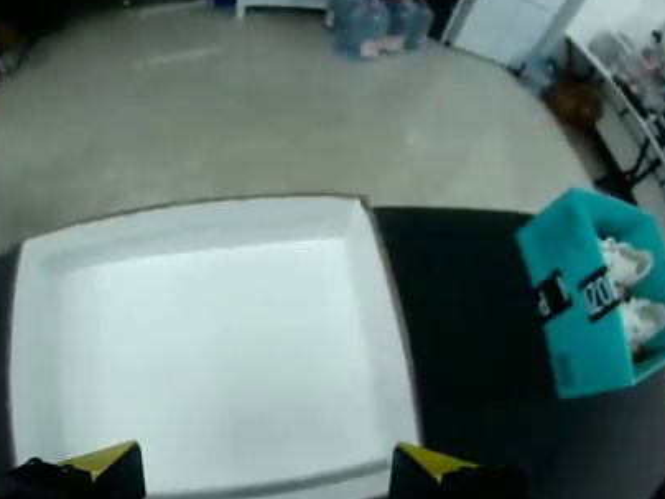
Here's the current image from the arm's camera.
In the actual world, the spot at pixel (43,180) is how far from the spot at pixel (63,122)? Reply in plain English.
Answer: The distance from the spot at pixel (43,180) to the spot at pixel (63,122) is 41.3 centimeters.
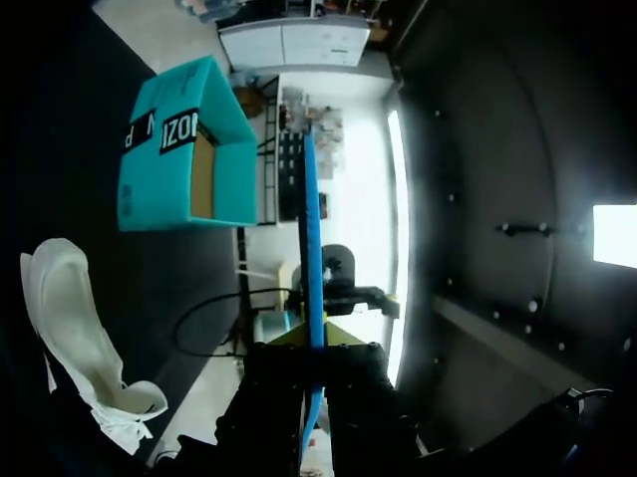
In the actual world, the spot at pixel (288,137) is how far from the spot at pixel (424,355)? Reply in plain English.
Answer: The distance from the spot at pixel (288,137) to the spot at pixel (424,355) is 408.3 centimeters.
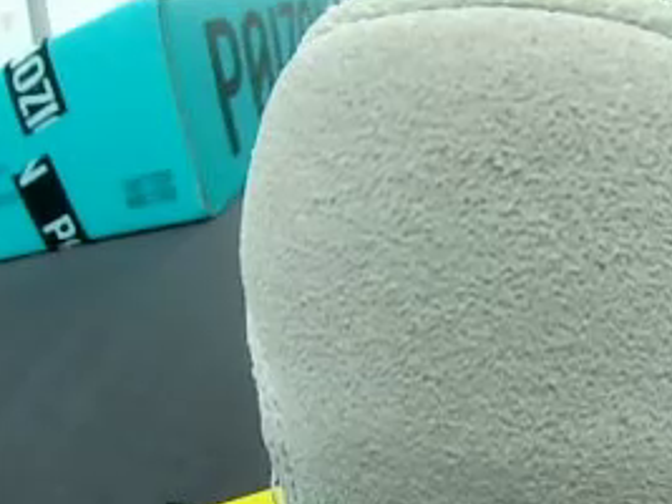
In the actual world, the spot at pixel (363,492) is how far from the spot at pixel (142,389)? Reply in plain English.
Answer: The distance from the spot at pixel (363,492) to the spot at pixel (142,389) is 18.6 centimeters.
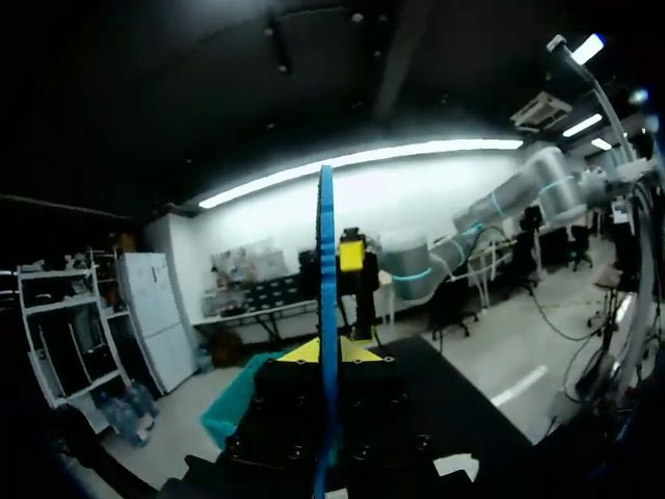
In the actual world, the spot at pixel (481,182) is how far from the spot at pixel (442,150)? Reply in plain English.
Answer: The distance from the spot at pixel (481,182) to the spot at pixel (442,150) is 97.1 centimeters.
